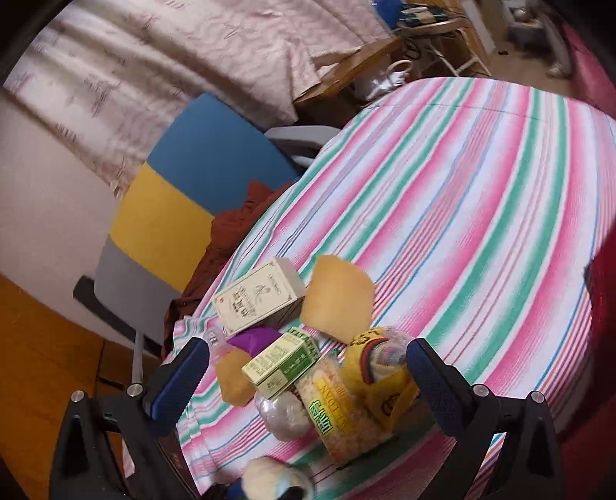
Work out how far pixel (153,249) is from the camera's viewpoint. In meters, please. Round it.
It's roughly 0.84 m from the lens.
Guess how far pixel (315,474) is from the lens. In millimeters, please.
It's 157 mm away.
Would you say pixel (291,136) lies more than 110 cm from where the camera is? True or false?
false
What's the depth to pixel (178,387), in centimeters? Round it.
Somewhere near 7 cm.
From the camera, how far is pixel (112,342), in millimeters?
I'd say 1193 mm.
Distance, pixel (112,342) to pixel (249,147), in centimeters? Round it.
Straight line: 156 cm.
